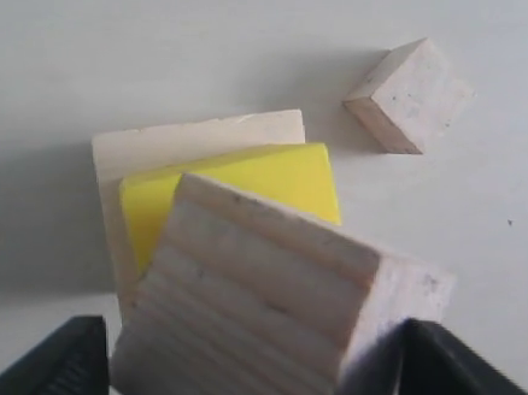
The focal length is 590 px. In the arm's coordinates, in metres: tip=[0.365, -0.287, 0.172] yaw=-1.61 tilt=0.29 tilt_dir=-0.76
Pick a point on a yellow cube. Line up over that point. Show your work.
Yellow cube: at (287, 174)
Going straight down, the gripper lands at: (262, 362)
Gap right in the picture: about 0.018 m
Gap up in the picture: about 0.033 m
Picture right, in the arm's axes = (cos(yaw), sin(yaw)) = (cos(-1.61), sin(-1.61)) = (-0.039, -0.999)
Picture up, in the arm's axes = (-sin(yaw), cos(yaw)) = (0.999, -0.039)
Move = gap right * picture right + gap up * picture up = 0.018 * (-0.039, -0.999) + 0.033 * (0.999, -0.039) = (0.032, -0.019) m
Goal = tip + move = (0.365, -0.287) + (0.032, -0.019) = (0.397, -0.306) m
Distance to move = sqrt(0.032^2 + (-0.019)^2) = 0.037 m
Already lined up (within 0.02 m)? 0.037 >= 0.02, so no
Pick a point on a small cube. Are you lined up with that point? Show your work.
Small cube: at (414, 95)
Going straight down, the gripper lands at: (262, 362)
Gap right in the picture: about 0.103 m
Gap up in the picture: about 0.059 m
Picture right, in the arm's axes = (cos(yaw), sin(yaw)) = (cos(-1.61), sin(-1.61)) = (-0.039, -0.999)
Picture up, in the arm's axes = (-sin(yaw), cos(yaw)) = (0.999, -0.039)
Move = gap right * picture right + gap up * picture up = 0.103 * (-0.039, -0.999) + 0.059 * (0.999, -0.039) = (0.055, -0.105) m
Goal = tip + move = (0.365, -0.287) + (0.055, -0.105) = (0.420, -0.392) m
Distance to move = sqrt(0.055^2 + (-0.105)^2) = 0.119 m
Lined up (within 0.02 m)? 0.119 >= 0.02, so no
